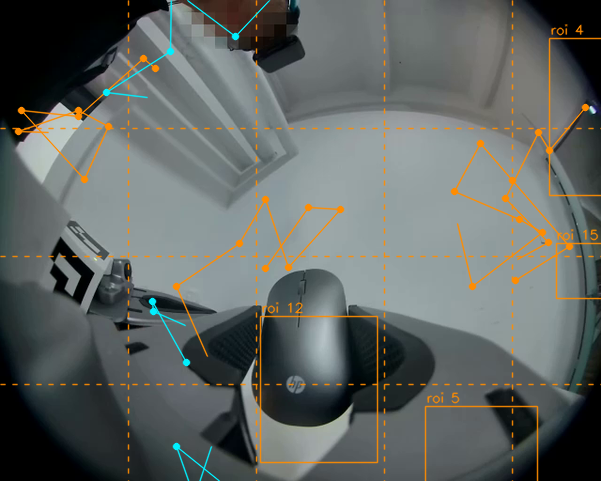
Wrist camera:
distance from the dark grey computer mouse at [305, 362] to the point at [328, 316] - 2.9 centimetres
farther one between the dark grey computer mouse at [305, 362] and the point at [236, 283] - the point at [236, 283]
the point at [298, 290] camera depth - 9.6 centimetres
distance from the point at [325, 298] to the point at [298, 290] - 1.9 centimetres
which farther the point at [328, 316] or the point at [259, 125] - the point at [259, 125]
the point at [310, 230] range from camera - 71.0 centimetres
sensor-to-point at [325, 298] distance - 9.0 centimetres
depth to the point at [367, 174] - 69.1 centimetres
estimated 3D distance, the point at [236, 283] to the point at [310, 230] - 53.2 centimetres
